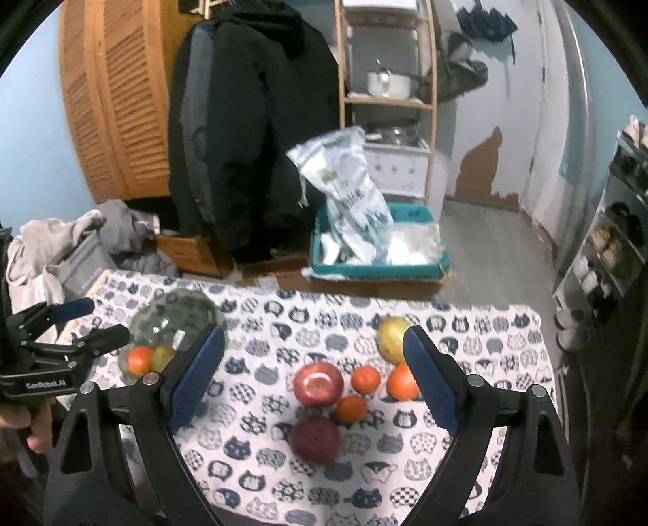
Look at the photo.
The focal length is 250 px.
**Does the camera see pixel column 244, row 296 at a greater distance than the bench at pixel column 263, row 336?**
yes

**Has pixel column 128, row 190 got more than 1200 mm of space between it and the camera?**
no

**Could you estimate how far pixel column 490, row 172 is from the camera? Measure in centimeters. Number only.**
130.1

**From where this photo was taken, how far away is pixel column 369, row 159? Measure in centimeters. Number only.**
71.2

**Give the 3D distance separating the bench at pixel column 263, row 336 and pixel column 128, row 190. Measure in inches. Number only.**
37.0

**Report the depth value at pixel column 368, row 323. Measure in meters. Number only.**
0.435

